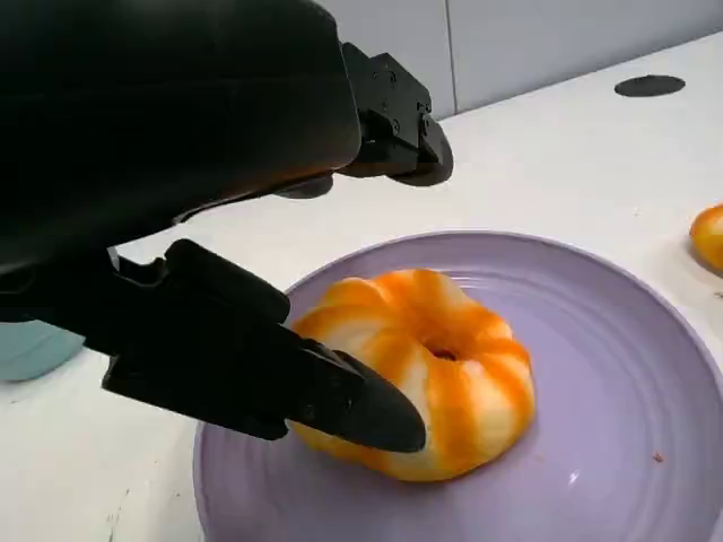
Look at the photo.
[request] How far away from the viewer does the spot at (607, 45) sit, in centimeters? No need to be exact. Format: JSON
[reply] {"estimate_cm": 38}
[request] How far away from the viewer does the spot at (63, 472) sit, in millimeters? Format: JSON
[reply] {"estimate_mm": 198}
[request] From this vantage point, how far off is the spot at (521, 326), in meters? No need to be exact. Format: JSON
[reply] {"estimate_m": 0.19}
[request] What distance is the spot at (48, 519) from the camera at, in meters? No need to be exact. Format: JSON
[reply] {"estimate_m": 0.18}
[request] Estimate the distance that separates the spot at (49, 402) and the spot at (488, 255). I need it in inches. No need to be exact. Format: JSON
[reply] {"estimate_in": 10}
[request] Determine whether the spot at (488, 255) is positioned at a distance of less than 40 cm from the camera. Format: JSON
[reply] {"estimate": true}
